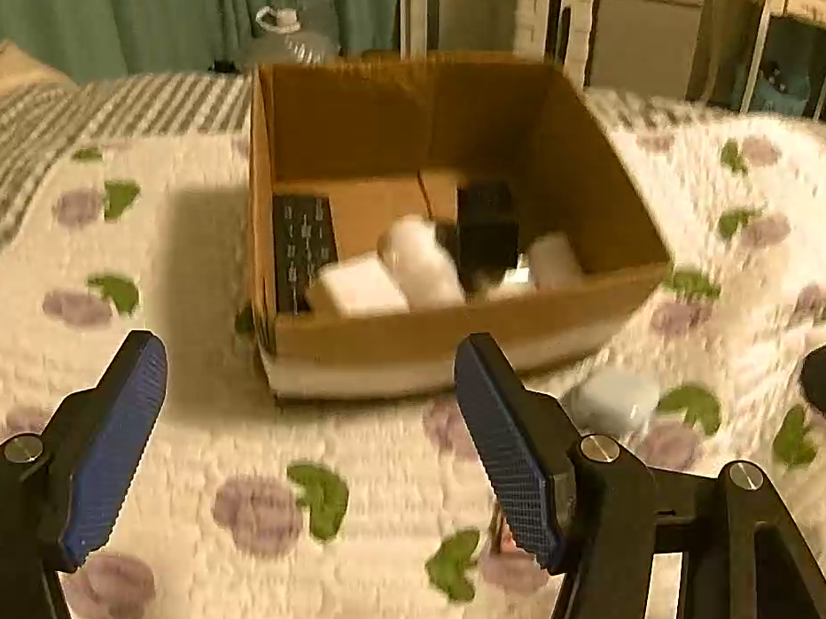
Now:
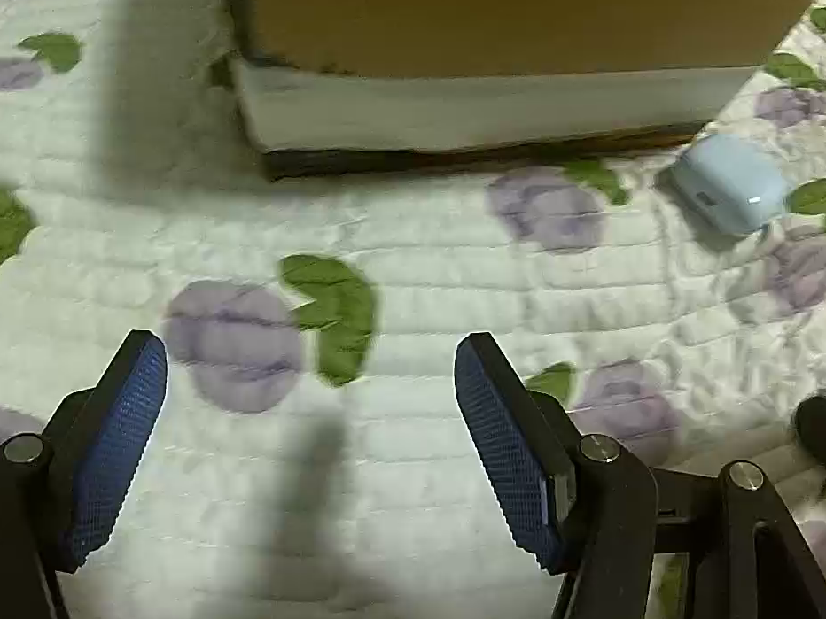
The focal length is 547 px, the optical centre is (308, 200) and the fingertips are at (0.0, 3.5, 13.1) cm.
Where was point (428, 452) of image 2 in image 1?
[378, 580]
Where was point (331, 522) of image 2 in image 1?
out of view
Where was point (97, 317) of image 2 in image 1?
[169, 497]
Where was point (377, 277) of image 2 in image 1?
[348, 476]
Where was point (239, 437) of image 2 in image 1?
[262, 570]
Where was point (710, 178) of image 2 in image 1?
[593, 398]
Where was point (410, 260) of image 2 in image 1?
[370, 465]
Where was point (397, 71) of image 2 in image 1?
[360, 367]
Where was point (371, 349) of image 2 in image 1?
[344, 520]
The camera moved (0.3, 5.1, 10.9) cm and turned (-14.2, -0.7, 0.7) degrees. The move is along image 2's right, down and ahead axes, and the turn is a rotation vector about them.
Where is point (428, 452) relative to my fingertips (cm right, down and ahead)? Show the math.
In image 1: (378, 580)
Lens distortion: too large to triangulate
Depth by eye ≈ 15.5 cm
Right of the camera ≈ 3.8 cm
Down from the camera ≈ 7.9 cm
From the fingertips = (right, down, depth) - fingertips = (3.8, 7.9, 15.5) - (0.0, 3.5, 13.1) = (3.8, 4.4, 2.4) cm
Between the fingers? no
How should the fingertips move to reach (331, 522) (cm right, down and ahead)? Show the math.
In image 1: out of view, so can't triangulate
Depth by eye ≈ 14.2 cm
Right of the camera ≈ 0.7 cm
Down from the camera ≈ 9.6 cm
From the fingertips = (right, down, depth) - fingertips = (0.7, 9.6, 14.2) - (0.0, 3.5, 13.1) = (0.7, 6.1, 1.1) cm
Between the fingers? no
